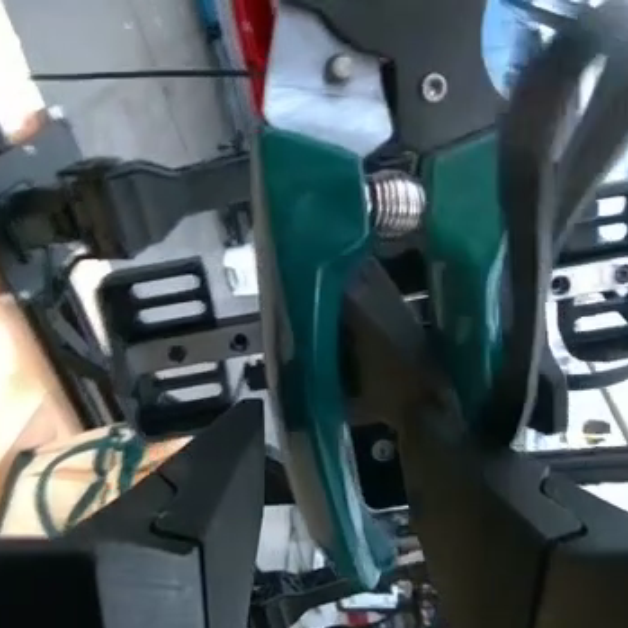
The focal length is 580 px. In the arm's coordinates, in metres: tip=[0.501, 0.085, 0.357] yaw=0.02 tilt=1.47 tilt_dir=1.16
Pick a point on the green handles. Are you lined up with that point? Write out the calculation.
Green handles: pixel (306, 290)
Going straight down, the gripper lands at: (323, 432)
Error right in the image ≈ -0.022 m
Error up in the image ≈ 0.015 m
Image right, in the arm's axes = (cos(yaw), sin(yaw)) = (cos(0.02), sin(0.02)) = (1.000, 0.020)
Image up, in the arm's axes = (-sin(yaw), cos(yaw)) = (-0.020, 1.000)
Move = error right · image right + error up · image up = -0.022 · (1.000, 0.020) + 0.015 · (-0.020, 1.000) = (-0.022, 0.015) m
Target = tip + move = (0.501, 0.085) + (-0.022, 0.015) = (0.479, 0.100) m
Length of the move = √((-0.022)² + 0.015²) = 0.027 m
Lined up (within 0.02 m)? 0.027 ≥ 0.02, so no
